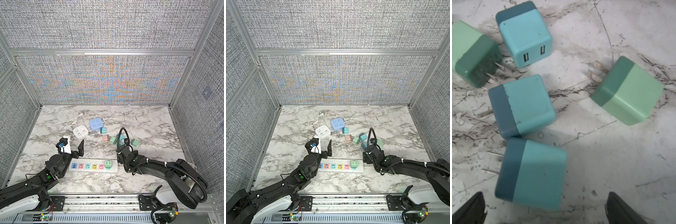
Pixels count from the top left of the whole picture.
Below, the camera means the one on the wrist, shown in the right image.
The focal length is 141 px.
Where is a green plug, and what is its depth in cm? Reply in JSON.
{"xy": [465, 55], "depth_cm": 11.8}
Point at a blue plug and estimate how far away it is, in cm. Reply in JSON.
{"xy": [532, 174], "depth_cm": 9.8}
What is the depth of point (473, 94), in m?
0.14
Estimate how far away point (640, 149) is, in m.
0.13
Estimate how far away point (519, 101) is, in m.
0.11
